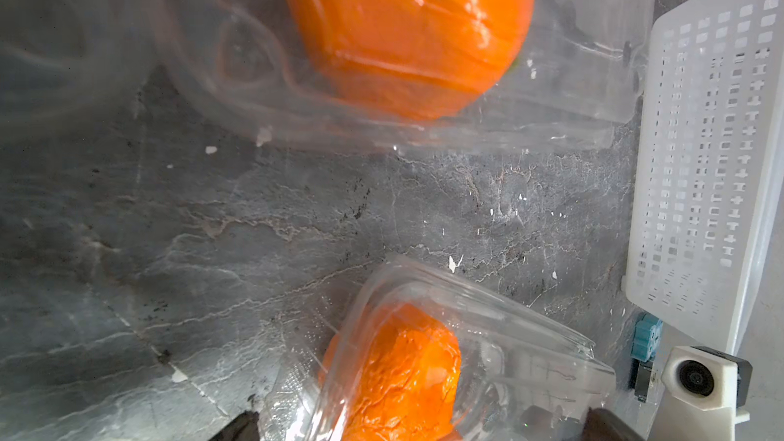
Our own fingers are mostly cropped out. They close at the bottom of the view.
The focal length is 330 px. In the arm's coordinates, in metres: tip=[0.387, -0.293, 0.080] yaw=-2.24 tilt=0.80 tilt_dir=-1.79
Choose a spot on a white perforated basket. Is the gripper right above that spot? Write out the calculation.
White perforated basket: pixel (730, 45)
Spot straight below the gripper: (363, 388)
Offset right in the picture ≈ 0.313 m
Offset up in the picture ≈ 0.173 m
Picture right, in the arm's axes = (cos(yaw), sin(yaw)) = (cos(-2.24), sin(-2.24)) = (-0.620, -0.784)
Picture up, in the arm's axes = (-sin(yaw), cos(yaw)) = (0.784, -0.620)
Move = offset right × picture right + offset up × picture up = 0.313 × (-0.620, -0.784) + 0.173 × (0.784, -0.620) = (-0.058, -0.353) m
New position = tip + move = (0.387, -0.293) + (-0.058, -0.353) = (0.329, -0.646) m
Length of the move = √((-0.058)² + (-0.353)²) = 0.358 m
Lined up (within 0.02 m)? 0.358 ≥ 0.02, so no
